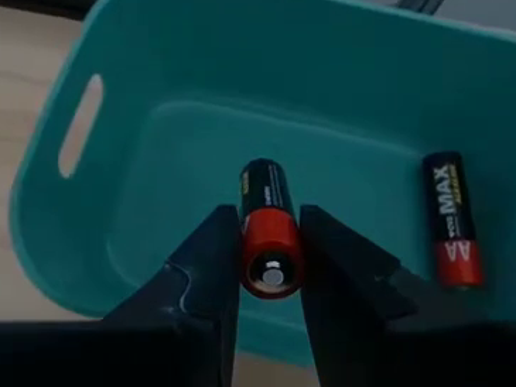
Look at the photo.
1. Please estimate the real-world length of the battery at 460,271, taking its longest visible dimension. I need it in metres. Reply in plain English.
The longest measurement of the battery at 460,271 is around 0.049 metres.
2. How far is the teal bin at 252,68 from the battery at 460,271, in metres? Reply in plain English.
The real-world distance between the teal bin at 252,68 and the battery at 460,271 is approximately 0.102 metres.
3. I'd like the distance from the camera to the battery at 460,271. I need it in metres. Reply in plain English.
In this image, the depth of the battery at 460,271 is roughly 0.155 metres.
